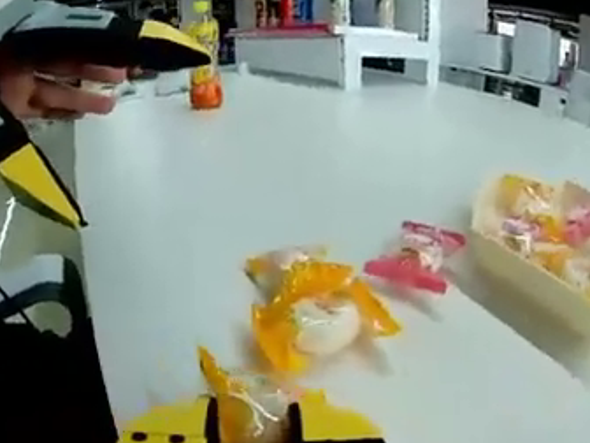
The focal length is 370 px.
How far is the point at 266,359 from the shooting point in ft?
0.56

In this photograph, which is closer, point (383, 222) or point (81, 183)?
point (383, 222)

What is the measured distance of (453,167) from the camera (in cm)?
41.0

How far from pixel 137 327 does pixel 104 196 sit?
0.20 meters

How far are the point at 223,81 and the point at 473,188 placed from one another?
3.042 feet

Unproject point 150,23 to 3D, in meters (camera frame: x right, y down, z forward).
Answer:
(-0.086, -0.123, 0.193)

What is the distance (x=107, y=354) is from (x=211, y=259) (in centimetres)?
9.9

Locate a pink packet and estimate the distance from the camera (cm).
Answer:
(413, 254), 20.9 cm

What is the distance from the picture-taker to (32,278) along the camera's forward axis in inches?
12.60

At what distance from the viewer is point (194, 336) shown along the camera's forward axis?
18.1 cm

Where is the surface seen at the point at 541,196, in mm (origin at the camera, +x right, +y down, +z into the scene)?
(213, -21, 266)

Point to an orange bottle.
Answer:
[206,43]

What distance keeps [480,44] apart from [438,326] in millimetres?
2740

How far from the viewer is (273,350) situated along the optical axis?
0.505ft

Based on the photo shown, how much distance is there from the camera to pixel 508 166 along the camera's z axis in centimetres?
42.4

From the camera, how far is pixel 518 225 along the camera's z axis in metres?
0.23

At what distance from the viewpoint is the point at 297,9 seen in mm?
1096

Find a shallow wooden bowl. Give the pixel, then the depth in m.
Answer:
[529,297], 0.191 m

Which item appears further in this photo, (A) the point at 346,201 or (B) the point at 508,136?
(B) the point at 508,136

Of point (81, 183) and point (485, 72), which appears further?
point (485, 72)
